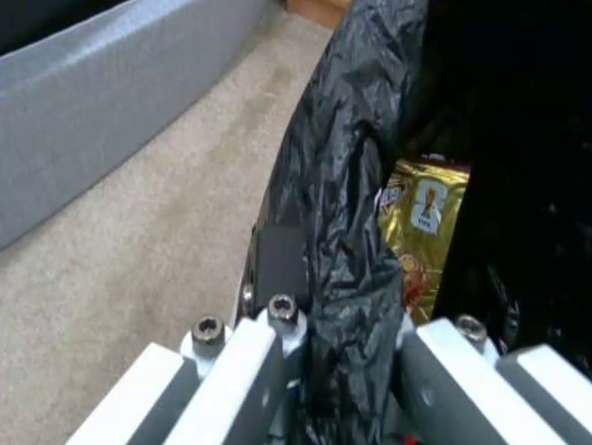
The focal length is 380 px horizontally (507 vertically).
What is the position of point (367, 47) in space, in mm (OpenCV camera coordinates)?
(24, -44, 127)

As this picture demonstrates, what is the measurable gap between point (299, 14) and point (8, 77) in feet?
2.313

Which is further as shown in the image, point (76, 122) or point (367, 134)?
point (76, 122)

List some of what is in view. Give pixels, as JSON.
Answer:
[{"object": "black liner", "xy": [345, 197]}, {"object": "gold-brown snack wrapper", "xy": [420, 227]}]

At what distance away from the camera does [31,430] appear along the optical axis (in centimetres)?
39.9

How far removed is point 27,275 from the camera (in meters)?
0.491

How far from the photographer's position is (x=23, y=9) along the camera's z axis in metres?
0.424

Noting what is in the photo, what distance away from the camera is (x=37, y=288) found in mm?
484

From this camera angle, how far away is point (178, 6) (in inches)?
23.04

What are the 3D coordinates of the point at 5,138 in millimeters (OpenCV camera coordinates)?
(-361, -78, 441)

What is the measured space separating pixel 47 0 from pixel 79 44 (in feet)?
0.168

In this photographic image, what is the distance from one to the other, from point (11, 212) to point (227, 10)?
0.447 m

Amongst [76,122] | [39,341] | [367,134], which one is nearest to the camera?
[367,134]

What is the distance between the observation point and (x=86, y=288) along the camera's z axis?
496 millimetres

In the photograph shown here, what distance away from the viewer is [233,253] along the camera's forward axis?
56.6 cm

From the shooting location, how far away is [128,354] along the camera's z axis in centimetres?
46.1

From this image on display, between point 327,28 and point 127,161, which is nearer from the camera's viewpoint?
point 127,161

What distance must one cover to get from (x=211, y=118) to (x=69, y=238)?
0.302 metres
